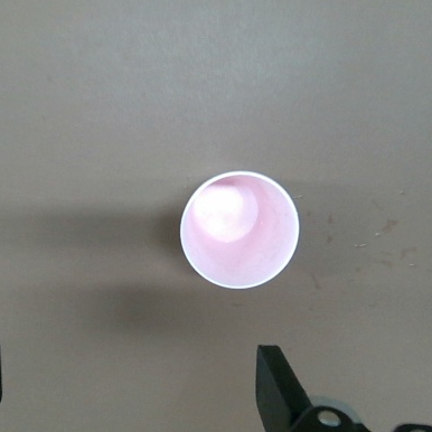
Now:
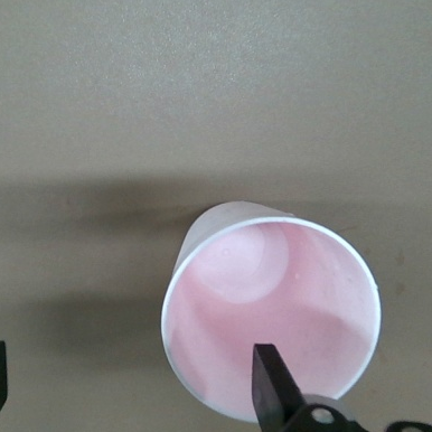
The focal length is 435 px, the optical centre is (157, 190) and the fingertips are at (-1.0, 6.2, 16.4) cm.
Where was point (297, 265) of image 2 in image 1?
[261, 216]
